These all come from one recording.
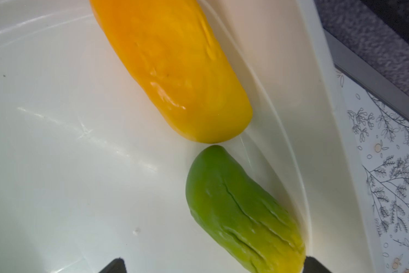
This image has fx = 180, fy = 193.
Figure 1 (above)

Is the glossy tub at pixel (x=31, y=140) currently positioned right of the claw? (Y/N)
N

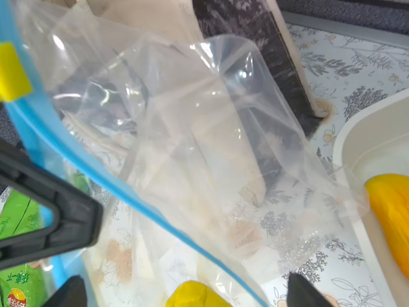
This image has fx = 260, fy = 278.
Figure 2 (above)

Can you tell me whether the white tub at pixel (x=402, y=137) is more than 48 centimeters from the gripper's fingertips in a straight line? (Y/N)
N

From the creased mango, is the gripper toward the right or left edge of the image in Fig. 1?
left

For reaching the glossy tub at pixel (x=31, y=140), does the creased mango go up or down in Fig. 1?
up

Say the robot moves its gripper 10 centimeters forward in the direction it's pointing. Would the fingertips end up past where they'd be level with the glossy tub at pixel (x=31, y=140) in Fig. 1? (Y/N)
Y

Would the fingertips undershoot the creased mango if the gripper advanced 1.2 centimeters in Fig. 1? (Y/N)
Y

